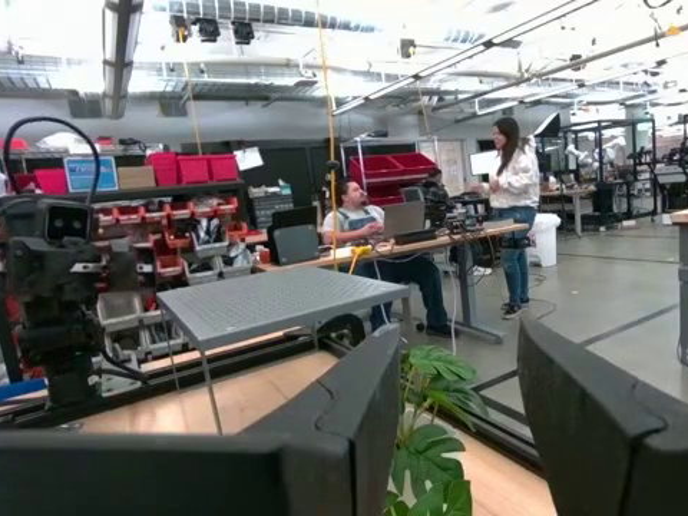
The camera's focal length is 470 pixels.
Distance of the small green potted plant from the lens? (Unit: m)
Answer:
0.369 meters
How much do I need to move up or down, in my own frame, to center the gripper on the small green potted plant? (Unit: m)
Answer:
down 0.160 meters
